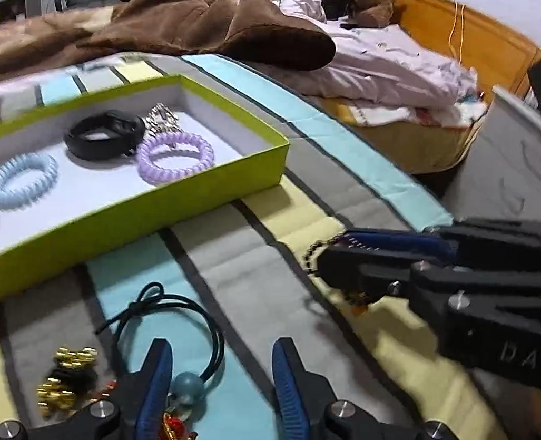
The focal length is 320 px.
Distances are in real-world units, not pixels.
Could you work out the distance between point (x=1, y=212) and point (x=420, y=294)? Answer in a sentence. -> I get 0.234 m.
Note to self: check how much farther point (x=213, y=143) is from the camera than point (x=1, y=212). Tell me briefly. -> by 0.094 m
Nearer to camera: point (x=420, y=294), or point (x=384, y=403)? Answer in a sentence. -> Point (x=420, y=294) is in front.
How far does the camera sit from point (x=365, y=428)? Tell me briefly. -> Looks like 0.066 m.
Hey, which is nearer the camera, point (x=69, y=401) or point (x=215, y=326)? Tell me briefly. -> Point (x=69, y=401), I think.
Estimate, in the real 3D scene, the distance from point (x=384, y=403) to point (x=69, y=401). Tell me briefly. -> 0.137 m
In three-dimensional space, how far apart are point (x=213, y=143) and point (x=365, y=428)? Tell me briefly. -> Best guess: 0.228 m.
